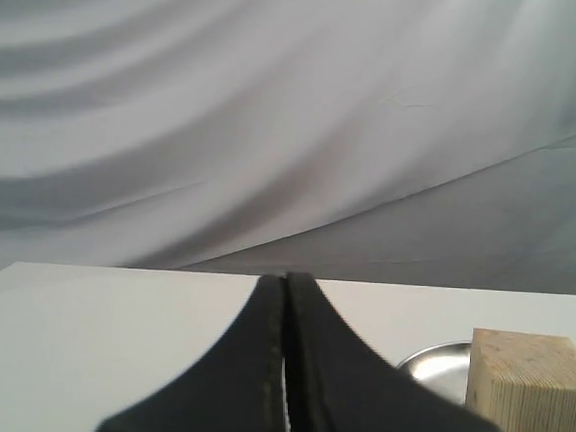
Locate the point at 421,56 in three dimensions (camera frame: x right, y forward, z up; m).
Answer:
(0.275, 0.984, 0.327)

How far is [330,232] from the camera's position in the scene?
1.121 metres

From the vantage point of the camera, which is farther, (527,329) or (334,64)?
(334,64)

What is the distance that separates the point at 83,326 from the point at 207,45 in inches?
25.14

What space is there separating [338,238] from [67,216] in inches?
25.56

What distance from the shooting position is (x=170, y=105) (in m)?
1.044

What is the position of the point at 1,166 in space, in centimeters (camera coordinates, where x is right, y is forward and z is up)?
(-66.9, 111.7, 11.5)

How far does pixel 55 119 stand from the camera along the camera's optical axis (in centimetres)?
107.0

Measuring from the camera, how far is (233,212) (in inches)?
44.03

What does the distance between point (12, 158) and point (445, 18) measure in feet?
3.275

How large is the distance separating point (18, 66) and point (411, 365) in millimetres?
1011

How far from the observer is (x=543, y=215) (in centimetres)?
108.4

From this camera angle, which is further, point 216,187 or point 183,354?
point 216,187

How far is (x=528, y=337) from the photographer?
42.6 centimetres

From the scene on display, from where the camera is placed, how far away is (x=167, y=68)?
101.6 centimetres

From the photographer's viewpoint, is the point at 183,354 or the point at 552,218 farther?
the point at 552,218

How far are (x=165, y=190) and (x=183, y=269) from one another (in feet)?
0.659

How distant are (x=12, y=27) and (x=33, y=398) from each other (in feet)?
2.818

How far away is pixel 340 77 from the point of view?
1005 mm

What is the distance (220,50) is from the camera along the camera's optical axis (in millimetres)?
995

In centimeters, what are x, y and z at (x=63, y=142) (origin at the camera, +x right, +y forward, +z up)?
(-51.1, 108.7, 16.8)
